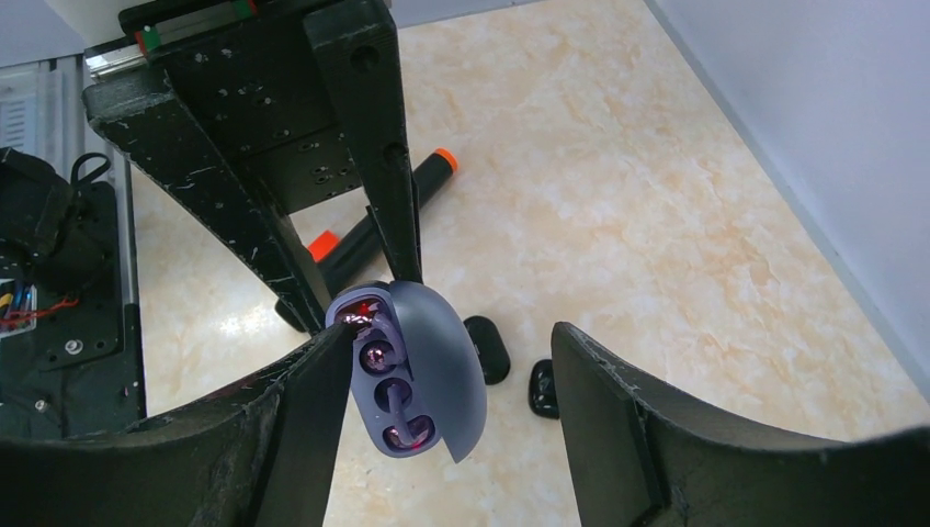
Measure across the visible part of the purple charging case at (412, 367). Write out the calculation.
True size ≈ 5.8 cm
Opposite edges: (380, 283), (439, 439)
Size in pixels = √((439 - 380)² + (439 - 283)²) = 167 px
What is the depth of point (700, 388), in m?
0.453
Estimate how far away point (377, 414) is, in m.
0.160
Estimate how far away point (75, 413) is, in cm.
41.5
